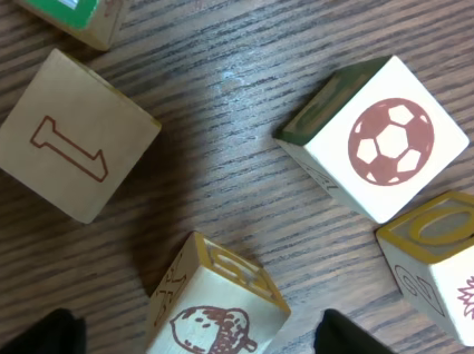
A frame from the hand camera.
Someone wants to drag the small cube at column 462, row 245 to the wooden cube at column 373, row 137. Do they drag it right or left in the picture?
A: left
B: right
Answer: A
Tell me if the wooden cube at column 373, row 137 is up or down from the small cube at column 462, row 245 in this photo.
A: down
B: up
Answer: B
